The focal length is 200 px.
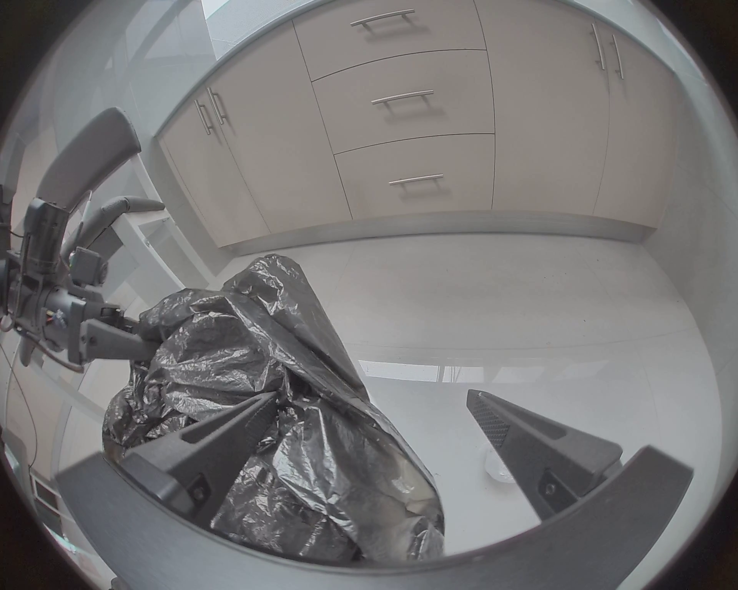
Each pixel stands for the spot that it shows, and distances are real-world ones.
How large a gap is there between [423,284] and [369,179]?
35.1 centimetres

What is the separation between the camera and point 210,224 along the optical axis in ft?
2.59

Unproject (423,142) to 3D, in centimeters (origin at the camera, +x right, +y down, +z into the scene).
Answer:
(14.3, -40.4, 43.6)

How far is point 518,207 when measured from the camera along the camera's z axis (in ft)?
1.59

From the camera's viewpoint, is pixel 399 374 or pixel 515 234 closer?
pixel 399 374

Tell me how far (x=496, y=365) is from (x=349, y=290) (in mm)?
418

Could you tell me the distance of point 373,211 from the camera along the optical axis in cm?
62.1

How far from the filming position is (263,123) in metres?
0.45

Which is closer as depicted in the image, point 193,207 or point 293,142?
point 293,142

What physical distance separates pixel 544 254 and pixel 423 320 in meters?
0.47

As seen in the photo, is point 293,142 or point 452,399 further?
point 293,142

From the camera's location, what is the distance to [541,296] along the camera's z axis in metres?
0.40

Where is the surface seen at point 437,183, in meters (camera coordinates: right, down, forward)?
(0.196, -0.323, 0.509)

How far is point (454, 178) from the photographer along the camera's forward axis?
0.49 meters

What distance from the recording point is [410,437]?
0.923ft

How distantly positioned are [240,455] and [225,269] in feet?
3.81

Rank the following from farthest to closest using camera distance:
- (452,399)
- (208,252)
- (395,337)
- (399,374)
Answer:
(208,252) > (395,337) > (399,374) > (452,399)

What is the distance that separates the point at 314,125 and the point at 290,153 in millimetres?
123

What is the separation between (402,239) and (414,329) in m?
0.40

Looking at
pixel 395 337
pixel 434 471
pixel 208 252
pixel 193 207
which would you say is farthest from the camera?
pixel 208 252

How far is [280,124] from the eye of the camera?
452mm

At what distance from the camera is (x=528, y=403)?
260 mm

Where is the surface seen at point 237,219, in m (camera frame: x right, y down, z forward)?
(-0.581, -0.334, 0.744)
